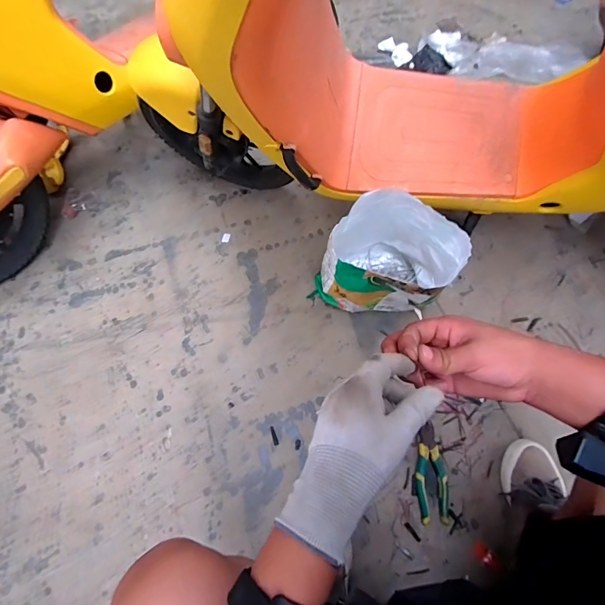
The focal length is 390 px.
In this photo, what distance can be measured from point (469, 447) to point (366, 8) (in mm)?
1569

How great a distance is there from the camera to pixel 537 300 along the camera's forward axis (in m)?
0.953

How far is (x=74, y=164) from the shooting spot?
1.132 m

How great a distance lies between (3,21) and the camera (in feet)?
2.291

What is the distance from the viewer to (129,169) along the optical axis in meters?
1.123

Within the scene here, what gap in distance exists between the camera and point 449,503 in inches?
29.64

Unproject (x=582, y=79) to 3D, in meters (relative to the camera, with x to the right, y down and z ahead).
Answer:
(0.413, -0.329, 0.581)

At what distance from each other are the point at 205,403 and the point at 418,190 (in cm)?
62.4

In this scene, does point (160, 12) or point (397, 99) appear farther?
point (397, 99)

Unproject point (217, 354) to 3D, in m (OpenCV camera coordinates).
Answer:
(-0.191, 0.116, 0.880)

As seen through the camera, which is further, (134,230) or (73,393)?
(134,230)

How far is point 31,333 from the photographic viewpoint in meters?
0.909

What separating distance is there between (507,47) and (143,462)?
5.533ft

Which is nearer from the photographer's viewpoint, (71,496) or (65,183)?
(71,496)

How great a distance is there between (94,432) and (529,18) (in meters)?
1.945

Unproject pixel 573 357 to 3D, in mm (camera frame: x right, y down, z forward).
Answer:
(240, 48, 349)

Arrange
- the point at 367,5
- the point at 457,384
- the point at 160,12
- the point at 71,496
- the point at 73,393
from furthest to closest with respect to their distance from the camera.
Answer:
the point at 367,5
the point at 73,393
the point at 71,496
the point at 160,12
the point at 457,384

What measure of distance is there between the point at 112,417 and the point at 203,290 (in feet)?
1.111

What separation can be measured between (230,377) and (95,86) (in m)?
0.687

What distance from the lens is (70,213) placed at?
1.038 meters

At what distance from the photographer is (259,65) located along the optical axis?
1.535 feet

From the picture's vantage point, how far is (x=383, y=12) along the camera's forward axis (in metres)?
1.481

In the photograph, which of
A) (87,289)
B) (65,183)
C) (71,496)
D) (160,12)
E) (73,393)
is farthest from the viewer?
(65,183)
